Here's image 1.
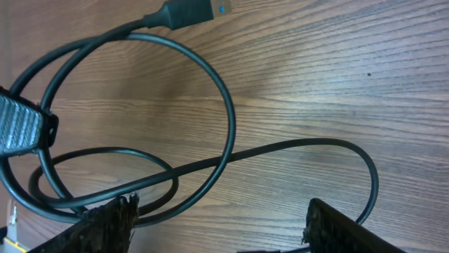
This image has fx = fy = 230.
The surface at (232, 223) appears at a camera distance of 35.4 cm.
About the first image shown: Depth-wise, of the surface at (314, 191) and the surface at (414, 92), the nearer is the surface at (414, 92).
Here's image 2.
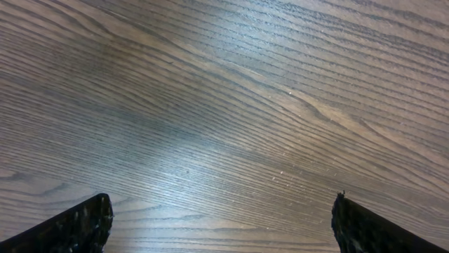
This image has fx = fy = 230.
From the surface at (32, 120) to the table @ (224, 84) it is 16.9 cm.
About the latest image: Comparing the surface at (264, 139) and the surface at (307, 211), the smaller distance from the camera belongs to the surface at (264, 139).
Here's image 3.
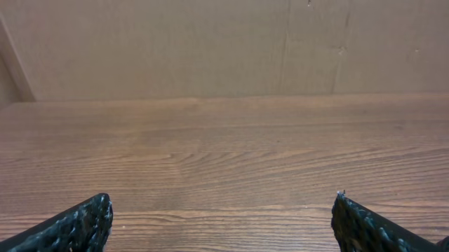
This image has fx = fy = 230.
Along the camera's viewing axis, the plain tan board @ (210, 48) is 56.7 cm out.
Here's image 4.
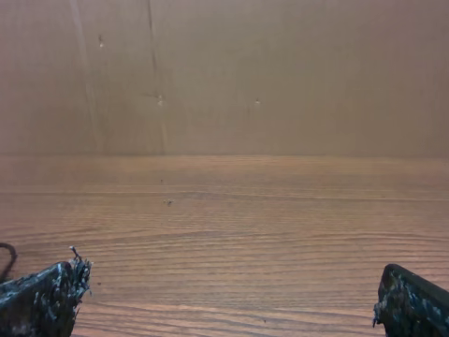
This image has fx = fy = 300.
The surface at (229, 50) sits 55.4 cm from the camera.
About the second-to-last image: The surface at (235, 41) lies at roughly 55.9 cm from the camera.
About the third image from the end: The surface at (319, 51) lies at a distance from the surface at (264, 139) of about 9.5 cm.
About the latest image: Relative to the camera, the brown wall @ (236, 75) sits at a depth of 57.1 cm.
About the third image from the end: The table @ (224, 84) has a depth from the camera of 20.3 cm.
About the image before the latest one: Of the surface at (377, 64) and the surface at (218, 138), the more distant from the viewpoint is the surface at (377, 64).
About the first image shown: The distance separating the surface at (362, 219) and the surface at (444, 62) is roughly 19.1 cm.
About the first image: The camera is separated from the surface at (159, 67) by 40.5 cm.
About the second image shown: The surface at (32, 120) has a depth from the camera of 19.4 cm.
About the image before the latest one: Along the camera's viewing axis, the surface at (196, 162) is 38.5 cm out.
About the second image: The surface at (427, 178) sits 28.1 cm from the camera.
